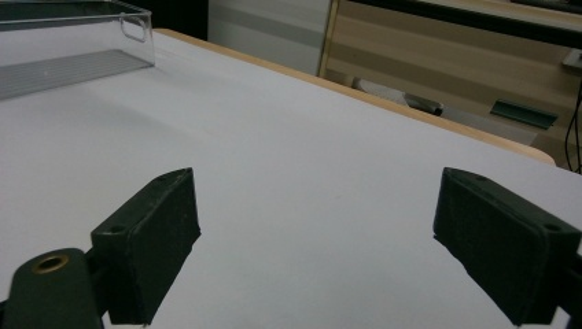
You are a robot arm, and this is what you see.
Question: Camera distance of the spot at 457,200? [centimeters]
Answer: 8.9

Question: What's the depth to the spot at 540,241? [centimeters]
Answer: 6.4

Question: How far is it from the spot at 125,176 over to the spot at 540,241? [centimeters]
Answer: 25.7

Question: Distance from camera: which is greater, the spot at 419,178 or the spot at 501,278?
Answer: spot at 419,178

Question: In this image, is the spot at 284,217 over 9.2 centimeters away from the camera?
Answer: Yes

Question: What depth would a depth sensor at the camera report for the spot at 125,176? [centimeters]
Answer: 24.0

